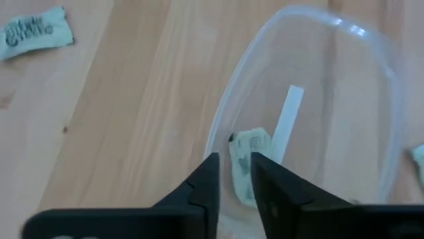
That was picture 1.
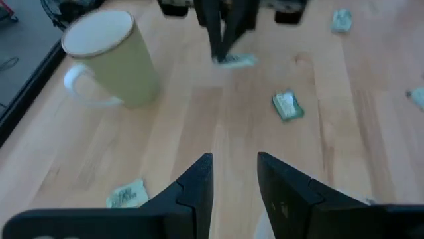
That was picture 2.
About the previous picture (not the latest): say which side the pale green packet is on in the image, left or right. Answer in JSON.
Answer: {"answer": "left"}
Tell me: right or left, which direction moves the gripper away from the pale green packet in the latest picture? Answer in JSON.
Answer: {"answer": "left"}
